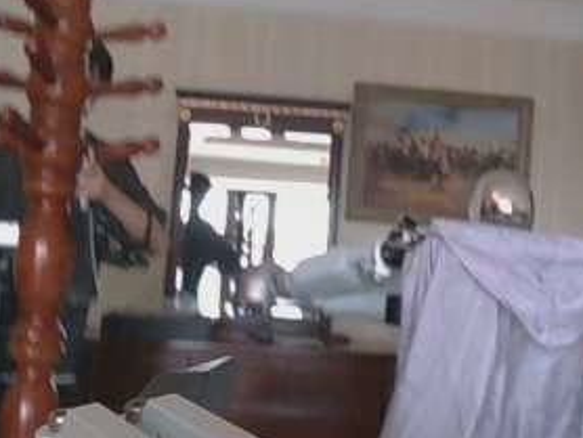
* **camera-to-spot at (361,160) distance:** 362 cm
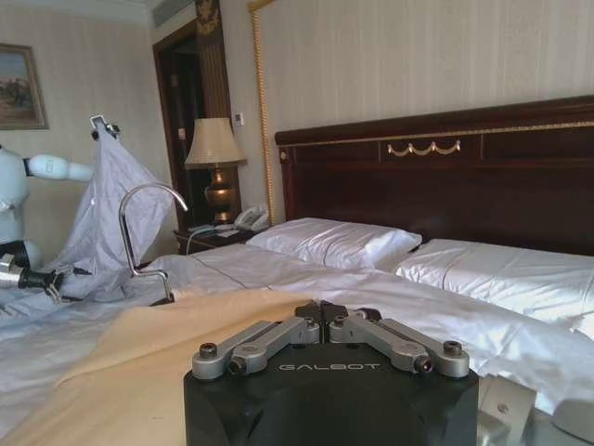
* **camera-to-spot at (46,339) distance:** 108 cm
